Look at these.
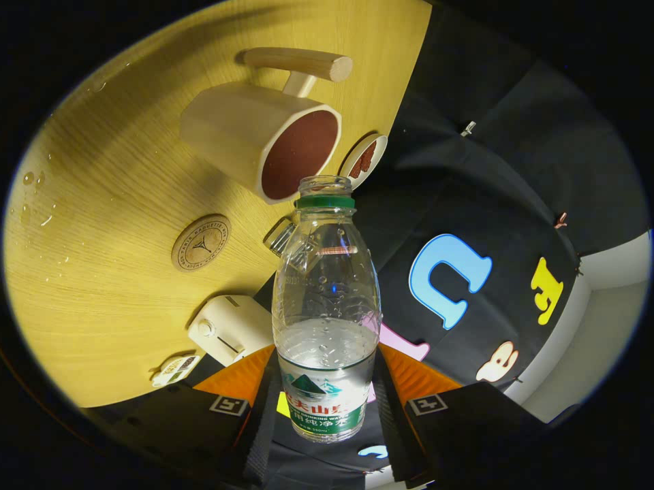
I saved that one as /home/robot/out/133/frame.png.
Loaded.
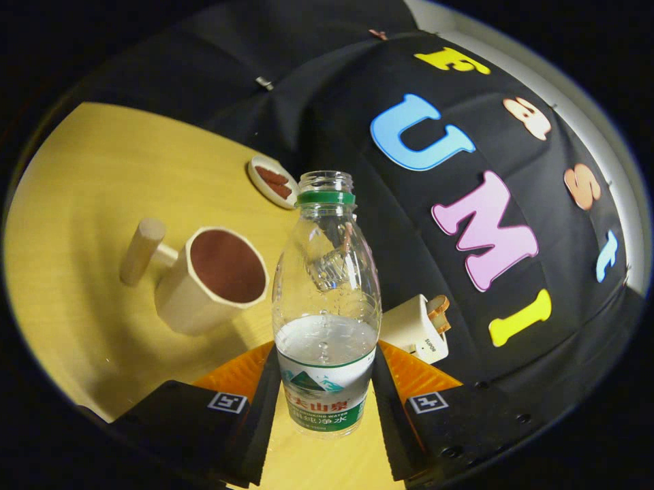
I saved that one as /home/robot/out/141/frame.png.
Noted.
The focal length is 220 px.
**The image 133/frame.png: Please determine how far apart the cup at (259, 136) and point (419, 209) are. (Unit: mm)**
Just about 732 mm.

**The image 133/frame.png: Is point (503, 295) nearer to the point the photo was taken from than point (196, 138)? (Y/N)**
N.

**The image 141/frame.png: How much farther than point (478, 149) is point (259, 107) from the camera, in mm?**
Depth difference is 225 mm.

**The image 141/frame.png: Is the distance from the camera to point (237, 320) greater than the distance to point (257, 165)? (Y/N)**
N.

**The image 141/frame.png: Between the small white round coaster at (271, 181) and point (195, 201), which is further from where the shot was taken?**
The farther one is the small white round coaster at (271, 181).

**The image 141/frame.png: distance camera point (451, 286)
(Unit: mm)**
Maybe 607 mm.

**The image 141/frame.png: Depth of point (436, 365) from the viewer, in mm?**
Maybe 624 mm.

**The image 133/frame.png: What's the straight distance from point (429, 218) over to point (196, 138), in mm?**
They're about 754 mm apart.

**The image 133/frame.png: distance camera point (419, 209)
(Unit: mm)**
Approximately 732 mm.

